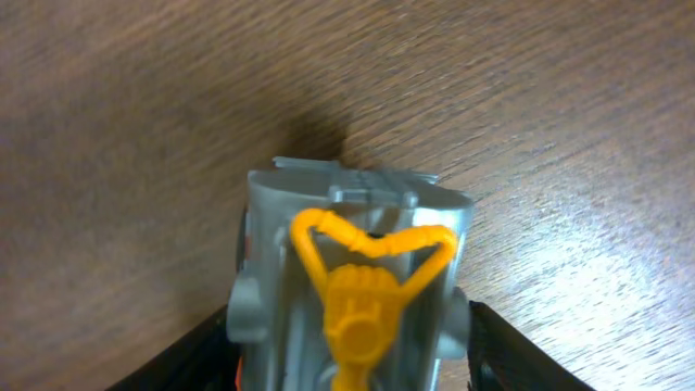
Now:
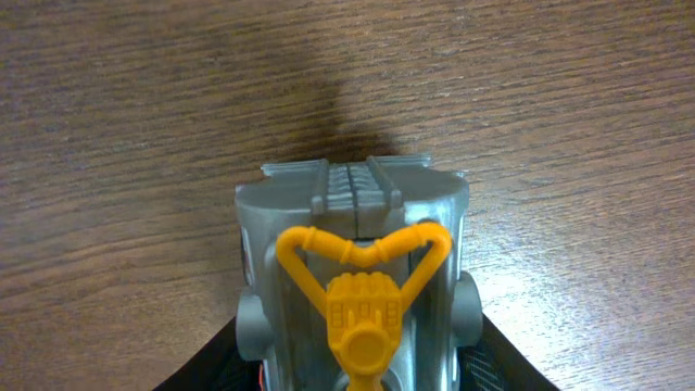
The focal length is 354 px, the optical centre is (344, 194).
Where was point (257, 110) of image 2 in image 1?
[241, 162]
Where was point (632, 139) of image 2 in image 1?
[631, 73]
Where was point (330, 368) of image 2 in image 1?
moved
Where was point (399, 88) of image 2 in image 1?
[364, 102]
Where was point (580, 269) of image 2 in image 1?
[620, 225]
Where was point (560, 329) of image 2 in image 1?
[620, 293]
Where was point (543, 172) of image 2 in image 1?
[541, 136]
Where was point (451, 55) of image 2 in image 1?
[404, 55]
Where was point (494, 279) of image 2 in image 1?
[525, 259]
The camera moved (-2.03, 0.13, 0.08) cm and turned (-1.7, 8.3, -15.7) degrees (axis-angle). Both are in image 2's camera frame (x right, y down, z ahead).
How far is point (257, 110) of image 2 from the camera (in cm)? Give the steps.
Match in image 1: (241, 162)
Lens distortion: small
With the camera's turn undone = (241, 162) rotated by (1.7, -8.3, 15.7) degrees = (198, 114)
Disparity in x = 198 - 257 = -59 px
Pixels from centre = 198 - 344 = -146 px
Depth = (focal length · move right - pixels from centre · move ahead) / disparity = (354 · (-2.03) - (-146) · 0.08) / (-59) = (-718.62 - (-11.68)) / (-59) = -706.94 / (-59) = 12.0 cm
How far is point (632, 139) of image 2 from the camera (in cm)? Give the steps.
Match in image 1: (631, 73)
Lens distortion: small
With the camera's turn undone = (631, 73) rotated by (1.7, -8.3, 15.7) degrees = (577, 142)
Disparity in x = 577 - 632 = -55 px
Pixels from centre = 577 - 344 = 233 px
Depth = (focal length · move right - pixels from centre · move ahead) / disparity = (354 · (-2.03) - 233 · 0.08) / (-55) = (-718.62 - 18.64) / (-55) = -737.26 / (-55) = 13.4 cm
